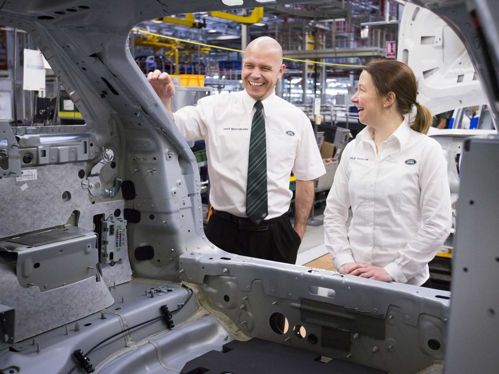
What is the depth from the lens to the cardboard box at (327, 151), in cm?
854.7
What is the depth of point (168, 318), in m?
2.457
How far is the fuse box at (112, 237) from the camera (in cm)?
264.6
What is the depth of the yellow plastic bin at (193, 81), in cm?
612.5
